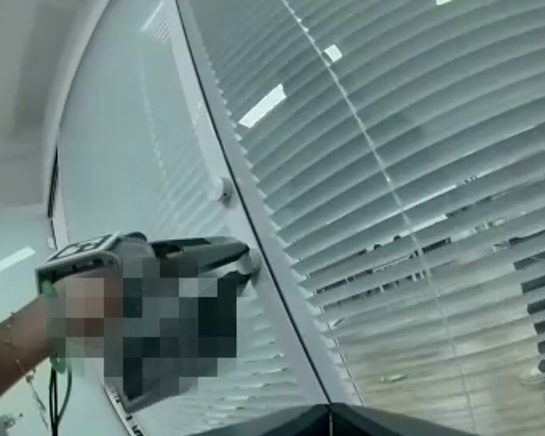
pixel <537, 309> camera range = 11.9 centimetres
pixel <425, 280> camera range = 19.0 centimetres
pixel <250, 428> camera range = 6.2 centimetres
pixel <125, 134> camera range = 62.8 centimetres
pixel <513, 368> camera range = 12.1 centimetres
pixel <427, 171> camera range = 19.9 centimetres
